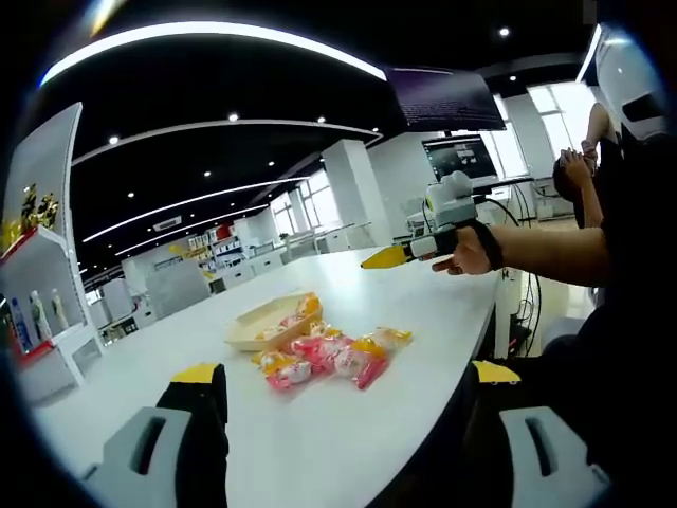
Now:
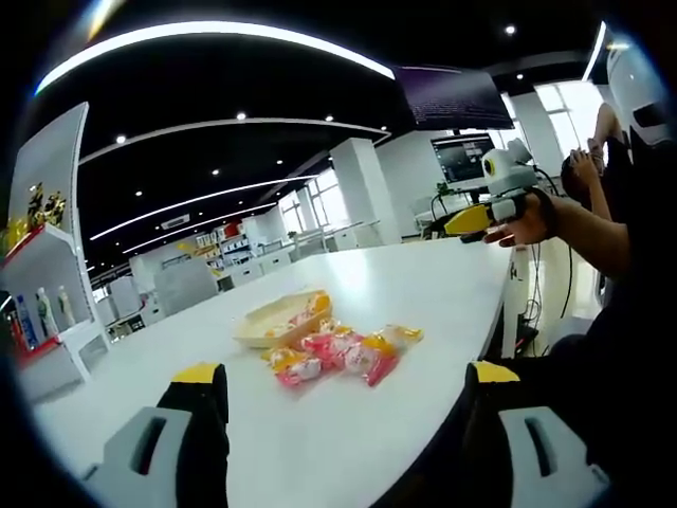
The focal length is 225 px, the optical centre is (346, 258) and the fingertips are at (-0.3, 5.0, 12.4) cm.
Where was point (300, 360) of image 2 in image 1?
[291, 363]
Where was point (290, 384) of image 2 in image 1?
[280, 387]
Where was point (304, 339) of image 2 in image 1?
[293, 342]
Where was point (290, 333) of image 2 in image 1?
[280, 336]
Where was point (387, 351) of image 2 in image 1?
[377, 354]
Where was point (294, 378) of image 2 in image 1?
[284, 381]
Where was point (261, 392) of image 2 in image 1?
[253, 394]
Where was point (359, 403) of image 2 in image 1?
[350, 406]
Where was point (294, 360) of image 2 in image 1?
[284, 364]
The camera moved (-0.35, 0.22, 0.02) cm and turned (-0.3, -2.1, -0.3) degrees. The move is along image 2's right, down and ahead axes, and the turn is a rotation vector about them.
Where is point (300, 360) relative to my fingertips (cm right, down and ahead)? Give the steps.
In image 1: (291, 363)
Lens distortion: small
Corrected for the turn = (291, 363) rotated by (0.3, 2.1, 0.3) degrees = (299, 360)
Disparity in x = 299 - 300 = -1 px, too small to triangulate
Estimated depth ≈ 26.0 cm
Right of the camera ≈ -5.7 cm
Down from the camera ≈ 12.9 cm
From the fingertips = (right, down, depth) - fingertips = (-5.7, 12.9, 26.0) - (-0.3, 5.0, 12.4) = (-5.4, 7.9, 13.6) cm
Between the fingers? no
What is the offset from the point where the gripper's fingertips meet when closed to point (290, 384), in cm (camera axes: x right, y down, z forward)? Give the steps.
In image 1: (280, 387)
Lens distortion: too large to triangulate
Estimated depth ≈ 22.0 cm
Right of the camera ≈ -6.3 cm
Down from the camera ≈ 14.3 cm
From the fingertips = (right, down, depth) - fingertips = (-6.3, 14.3, 22.0) - (-0.3, 5.0, 12.4) = (-6.0, 9.3, 9.6) cm
Between the fingers? no
